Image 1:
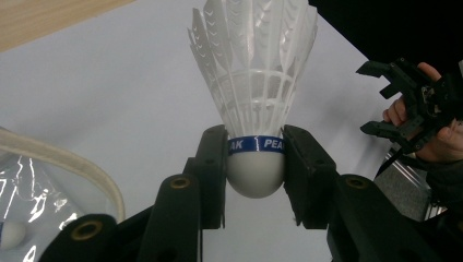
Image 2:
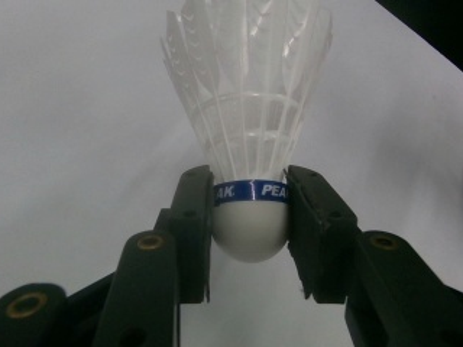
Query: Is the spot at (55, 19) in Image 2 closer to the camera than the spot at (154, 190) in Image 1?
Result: Yes
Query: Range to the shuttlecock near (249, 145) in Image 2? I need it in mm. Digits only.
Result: 81
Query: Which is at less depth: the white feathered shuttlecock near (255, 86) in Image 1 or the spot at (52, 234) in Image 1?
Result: white feathered shuttlecock near (255, 86) in Image 1
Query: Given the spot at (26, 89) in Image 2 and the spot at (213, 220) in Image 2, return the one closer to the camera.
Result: spot at (213, 220) in Image 2
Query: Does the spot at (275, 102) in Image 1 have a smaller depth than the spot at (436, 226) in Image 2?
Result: Yes
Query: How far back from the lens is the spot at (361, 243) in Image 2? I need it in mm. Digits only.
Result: 70
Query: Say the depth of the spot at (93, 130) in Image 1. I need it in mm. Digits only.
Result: 297
